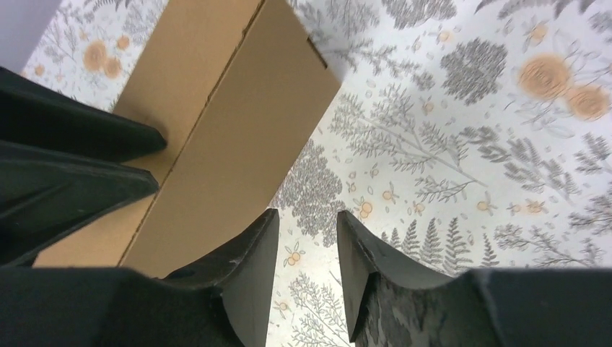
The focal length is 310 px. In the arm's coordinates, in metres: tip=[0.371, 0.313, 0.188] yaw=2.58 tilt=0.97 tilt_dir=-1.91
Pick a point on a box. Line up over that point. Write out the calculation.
Box: at (232, 86)
Where the gripper would land: (364, 203)
Error right in the image ~ -0.052 m
Error up in the image ~ 0.074 m
Image right, in the arm's axes = (cos(yaw), sin(yaw)) = (cos(2.58), sin(2.58)) = (-0.846, 0.533)
Image up, in the arm's axes = (-sin(yaw), cos(yaw)) = (-0.533, -0.846)
Move = error right * image right + error up * image up = -0.052 * (-0.846, 0.533) + 0.074 * (-0.533, -0.846) = (0.005, -0.090) m
Target = tip + move = (0.371, 0.313) + (0.005, -0.090) = (0.376, 0.223) m
Distance to move = sqrt(0.005**2 + (-0.090)**2) = 0.090 m
Lined up already (within 0.02 m)? 0.090 >= 0.02, so no
